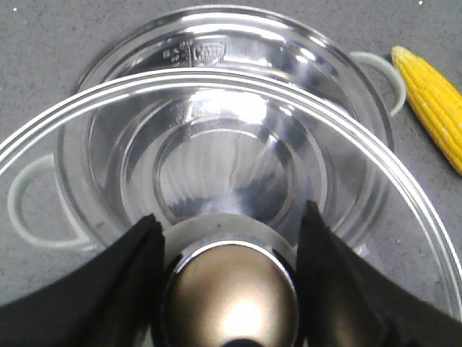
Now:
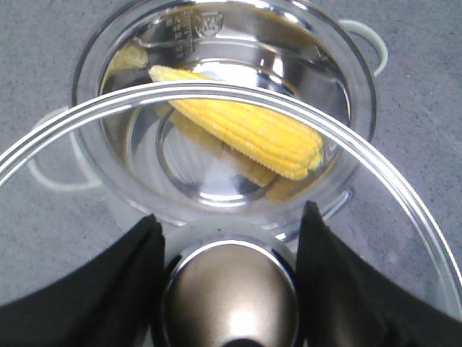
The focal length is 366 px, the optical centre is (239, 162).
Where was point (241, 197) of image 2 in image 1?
hidden
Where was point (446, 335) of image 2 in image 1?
on the gripper
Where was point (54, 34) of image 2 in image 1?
[42, 52]
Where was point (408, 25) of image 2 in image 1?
[419, 40]
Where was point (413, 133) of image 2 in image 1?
[424, 161]
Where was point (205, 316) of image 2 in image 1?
moved
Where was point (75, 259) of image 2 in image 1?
hidden
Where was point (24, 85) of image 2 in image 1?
[11, 110]
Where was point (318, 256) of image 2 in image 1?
on the gripper
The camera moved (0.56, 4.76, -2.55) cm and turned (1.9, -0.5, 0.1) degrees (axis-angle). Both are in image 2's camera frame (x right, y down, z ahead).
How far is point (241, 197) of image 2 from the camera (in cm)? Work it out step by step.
Match in image 1: hidden, so can't triangulate
Depth ≈ 37.4 cm
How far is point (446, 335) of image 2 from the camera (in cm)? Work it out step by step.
Match in image 1: it moves with the camera, so can't triangulate
Depth ≈ 6.3 cm
